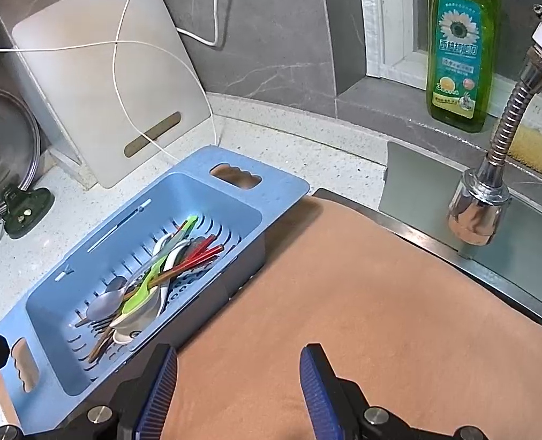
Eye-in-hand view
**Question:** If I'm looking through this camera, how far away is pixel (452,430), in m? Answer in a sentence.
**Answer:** Pixel (452,430) has a depth from the camera of 0.20 metres.

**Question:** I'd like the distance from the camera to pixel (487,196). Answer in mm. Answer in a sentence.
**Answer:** The distance between the lens and pixel (487,196) is 214 millimetres.

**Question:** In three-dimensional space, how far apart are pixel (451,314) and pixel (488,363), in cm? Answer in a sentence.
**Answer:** Measured in 3D, the distance from pixel (451,314) to pixel (488,363) is 6 centimetres.

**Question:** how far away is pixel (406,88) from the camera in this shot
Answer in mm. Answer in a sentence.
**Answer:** In this image, the depth of pixel (406,88) is roughly 485 millimetres.

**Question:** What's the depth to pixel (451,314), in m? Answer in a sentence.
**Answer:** The depth of pixel (451,314) is 0.28 metres.

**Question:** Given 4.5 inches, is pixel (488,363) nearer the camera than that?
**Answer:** nope

